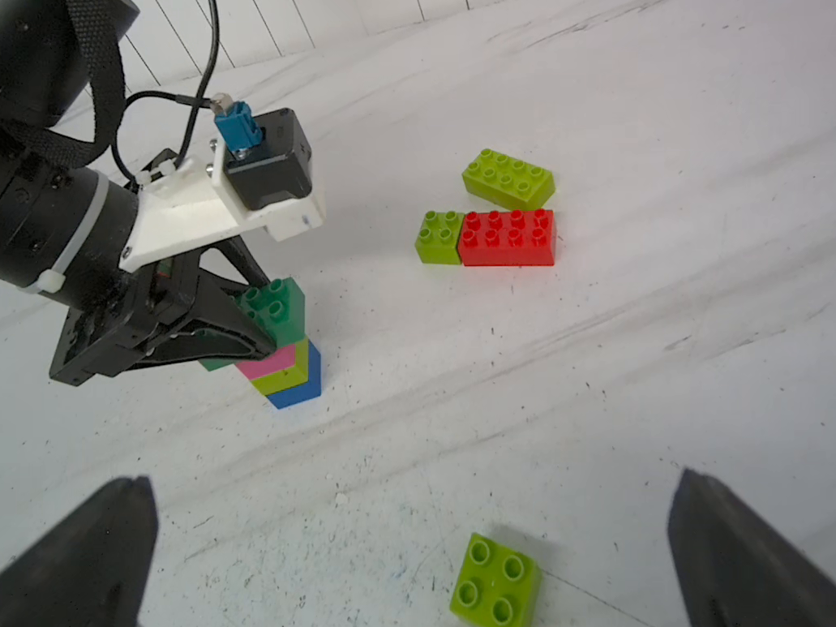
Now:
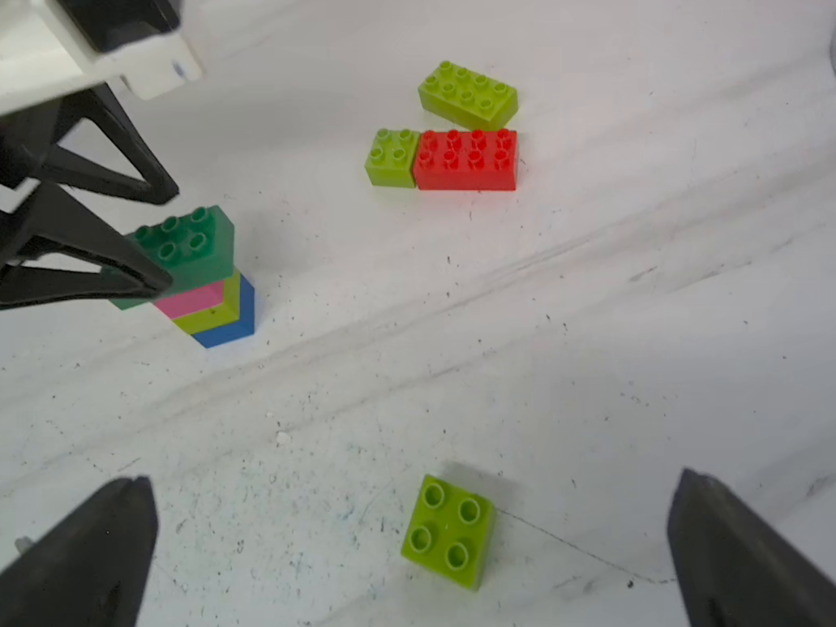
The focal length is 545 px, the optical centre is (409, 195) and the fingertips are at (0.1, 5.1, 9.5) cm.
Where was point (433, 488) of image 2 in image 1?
[479, 545]
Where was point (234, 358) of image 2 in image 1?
[298, 423]
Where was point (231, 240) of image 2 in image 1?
[302, 308]
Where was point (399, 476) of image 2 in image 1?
[449, 537]
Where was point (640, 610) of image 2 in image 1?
out of view
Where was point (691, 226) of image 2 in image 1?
[724, 296]
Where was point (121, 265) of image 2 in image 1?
[242, 335]
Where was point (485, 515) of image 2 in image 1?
[528, 573]
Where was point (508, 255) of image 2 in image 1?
[548, 326]
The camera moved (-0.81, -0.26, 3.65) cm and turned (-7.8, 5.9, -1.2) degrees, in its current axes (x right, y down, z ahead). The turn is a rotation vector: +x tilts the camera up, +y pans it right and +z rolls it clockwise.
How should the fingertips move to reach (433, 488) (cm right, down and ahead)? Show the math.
In image 1: (479, 545)
Lens distortion: small, but non-square pixels can throw off triangulation
Depth by eye ≈ 24.0 cm
Right of the camera ≈ 1.0 cm
Down from the camera ≈ 12.0 cm
From the fingertips = (right, down, depth) - fingertips = (1.0, 12.0, 24.0) - (0.1, 5.1, 9.5) = (0.9, 6.9, 14.5) cm
Between the fingers? no
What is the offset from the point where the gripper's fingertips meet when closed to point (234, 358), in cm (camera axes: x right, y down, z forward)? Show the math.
In image 1: (298, 423)
Lens distortion: small, but non-square pixels can throw off triangulation
Depth by eye ≈ 32.3 cm
Right of the camera ≈ -10.4 cm
Down from the camera ≈ 9.0 cm
From the fingertips = (right, down, depth) - fingertips = (-10.4, 9.0, 32.3) - (0.1, 5.1, 9.5) = (-10.5, 3.9, 22.8) cm
Between the fingers? no
